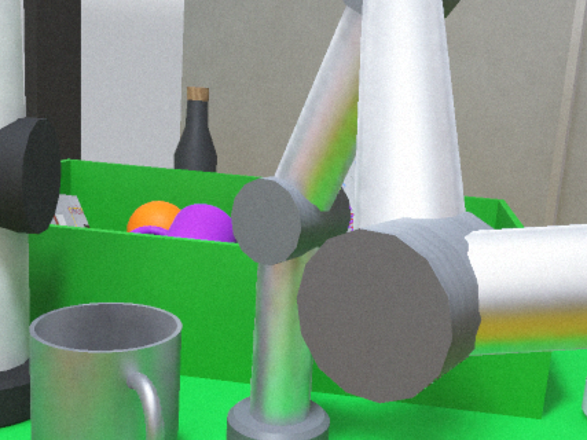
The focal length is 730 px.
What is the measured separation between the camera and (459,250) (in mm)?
223

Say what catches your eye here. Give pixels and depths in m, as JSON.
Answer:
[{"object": "mug", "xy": [103, 403], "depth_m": 0.425}]

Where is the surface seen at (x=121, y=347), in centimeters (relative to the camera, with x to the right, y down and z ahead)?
(-11.9, 8.8, 51.1)

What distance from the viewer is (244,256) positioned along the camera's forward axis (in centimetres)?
60.4

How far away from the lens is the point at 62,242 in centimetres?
62.8

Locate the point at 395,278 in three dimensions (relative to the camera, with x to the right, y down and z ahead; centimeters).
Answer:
(3.0, 1.7, 21.2)

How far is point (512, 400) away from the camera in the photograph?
58.9cm

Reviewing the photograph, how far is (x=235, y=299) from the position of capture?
612 millimetres

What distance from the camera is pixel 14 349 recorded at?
0.544 meters

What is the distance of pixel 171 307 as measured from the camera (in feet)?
2.044

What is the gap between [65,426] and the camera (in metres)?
0.429
